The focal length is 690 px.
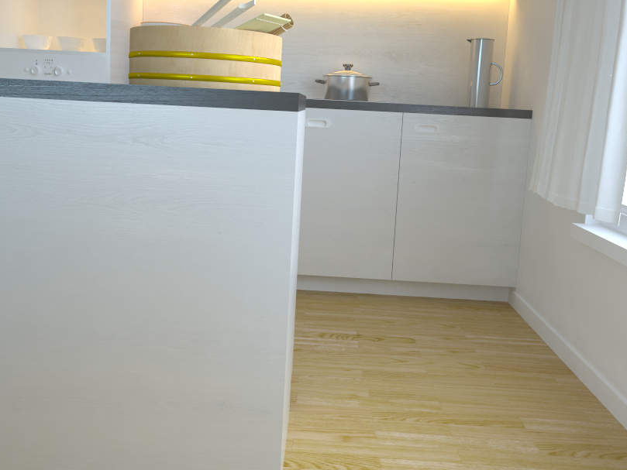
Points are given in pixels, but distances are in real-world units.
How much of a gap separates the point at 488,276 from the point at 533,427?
4.29 ft

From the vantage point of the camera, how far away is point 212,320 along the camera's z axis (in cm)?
153

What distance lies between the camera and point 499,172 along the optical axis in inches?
128

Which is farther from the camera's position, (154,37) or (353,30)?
(353,30)

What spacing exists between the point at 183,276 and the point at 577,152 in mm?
1450

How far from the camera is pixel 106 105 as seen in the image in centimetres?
144

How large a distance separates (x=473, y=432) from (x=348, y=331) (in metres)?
0.90

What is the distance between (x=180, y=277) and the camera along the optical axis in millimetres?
1512

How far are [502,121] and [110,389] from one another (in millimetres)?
2298

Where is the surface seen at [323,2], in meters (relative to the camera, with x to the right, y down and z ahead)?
(0.06, -1.27, 3.68)

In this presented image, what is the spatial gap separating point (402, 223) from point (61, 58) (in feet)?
5.94

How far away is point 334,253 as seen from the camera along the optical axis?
11.0 ft

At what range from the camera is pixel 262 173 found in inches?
57.8

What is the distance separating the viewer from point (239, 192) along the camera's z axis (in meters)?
1.47

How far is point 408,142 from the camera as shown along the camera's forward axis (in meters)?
3.23

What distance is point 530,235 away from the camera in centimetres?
316

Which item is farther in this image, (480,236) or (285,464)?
(480,236)

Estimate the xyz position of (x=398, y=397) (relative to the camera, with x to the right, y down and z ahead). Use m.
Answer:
(0.27, 0.52, 2.26)

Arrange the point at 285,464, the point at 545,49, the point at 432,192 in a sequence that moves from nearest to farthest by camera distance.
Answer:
the point at 285,464
the point at 545,49
the point at 432,192

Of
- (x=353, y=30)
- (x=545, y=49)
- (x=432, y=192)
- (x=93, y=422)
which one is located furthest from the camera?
(x=353, y=30)

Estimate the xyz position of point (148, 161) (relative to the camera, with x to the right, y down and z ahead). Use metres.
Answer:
(-0.36, -0.16, 1.46)

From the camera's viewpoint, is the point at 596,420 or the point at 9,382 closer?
the point at 9,382

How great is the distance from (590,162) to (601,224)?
1.30 feet
